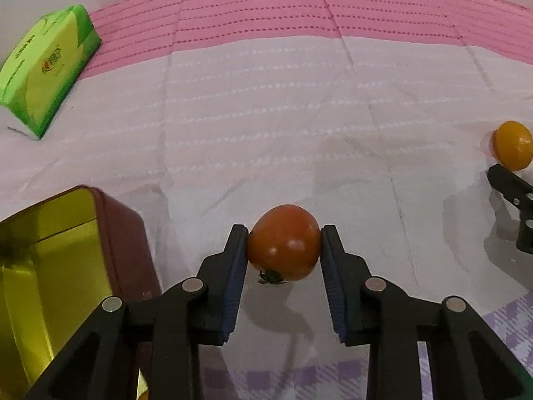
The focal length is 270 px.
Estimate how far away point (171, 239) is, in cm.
15.2
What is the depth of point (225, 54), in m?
0.218
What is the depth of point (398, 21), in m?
0.241
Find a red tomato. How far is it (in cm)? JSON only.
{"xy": [285, 240], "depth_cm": 10.0}
